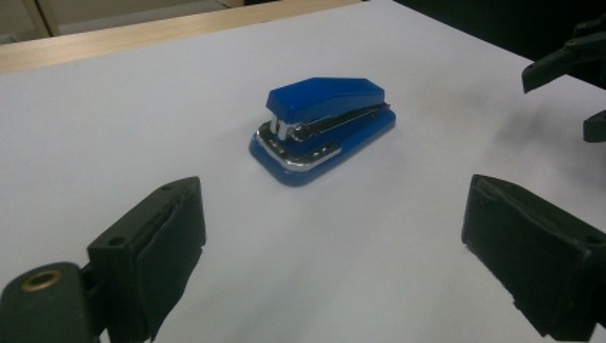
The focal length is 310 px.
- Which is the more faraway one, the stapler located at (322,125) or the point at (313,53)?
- the point at (313,53)
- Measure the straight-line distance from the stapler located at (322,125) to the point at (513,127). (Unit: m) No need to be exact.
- ~0.23 m
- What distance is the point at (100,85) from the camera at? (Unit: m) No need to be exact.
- ~0.26 m
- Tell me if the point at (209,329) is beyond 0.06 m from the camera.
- yes
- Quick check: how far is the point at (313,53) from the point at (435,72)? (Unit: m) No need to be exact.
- ~0.15 m
